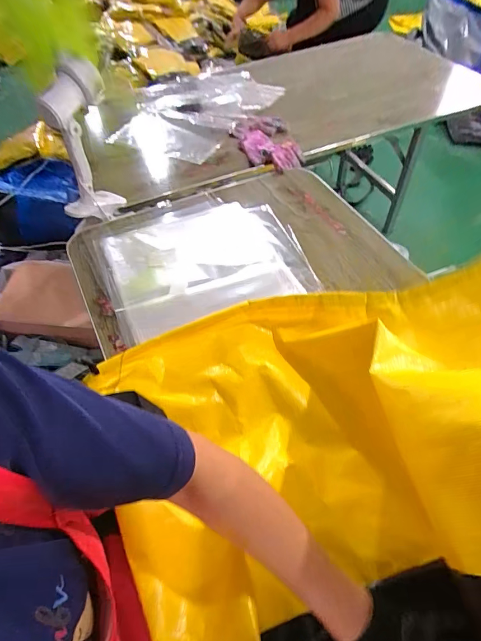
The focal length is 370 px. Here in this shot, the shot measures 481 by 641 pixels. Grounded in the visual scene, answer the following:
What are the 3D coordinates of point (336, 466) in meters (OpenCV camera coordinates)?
(0.129, 0.198, 0.461)

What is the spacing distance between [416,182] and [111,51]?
5.870ft

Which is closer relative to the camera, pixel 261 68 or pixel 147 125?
pixel 147 125

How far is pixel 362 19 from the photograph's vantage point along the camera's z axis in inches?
84.48

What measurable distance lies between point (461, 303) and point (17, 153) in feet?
7.08

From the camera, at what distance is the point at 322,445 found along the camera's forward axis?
0.49 m

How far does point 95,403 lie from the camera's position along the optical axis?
263 millimetres

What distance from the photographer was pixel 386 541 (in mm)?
395

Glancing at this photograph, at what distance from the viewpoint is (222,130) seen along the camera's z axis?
3.726ft

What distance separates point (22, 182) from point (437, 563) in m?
2.24

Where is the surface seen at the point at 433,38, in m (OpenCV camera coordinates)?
(1.047, -1.479, 2.317)

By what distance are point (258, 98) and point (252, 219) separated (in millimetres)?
578

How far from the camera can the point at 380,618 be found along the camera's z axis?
0.32 meters

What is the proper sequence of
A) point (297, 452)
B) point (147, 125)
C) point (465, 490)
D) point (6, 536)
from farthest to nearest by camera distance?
point (147, 125), point (297, 452), point (465, 490), point (6, 536)

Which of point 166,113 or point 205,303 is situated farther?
point 166,113

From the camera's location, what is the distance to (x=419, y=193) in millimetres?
1858

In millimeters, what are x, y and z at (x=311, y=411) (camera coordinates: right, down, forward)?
(105, 139, 524)

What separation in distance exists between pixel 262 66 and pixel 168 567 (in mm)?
1482

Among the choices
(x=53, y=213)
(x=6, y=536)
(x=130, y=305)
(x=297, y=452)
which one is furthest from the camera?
(x=53, y=213)

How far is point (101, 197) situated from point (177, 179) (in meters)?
0.19

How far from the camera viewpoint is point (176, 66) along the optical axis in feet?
7.19

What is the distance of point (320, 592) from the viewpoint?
297 mm
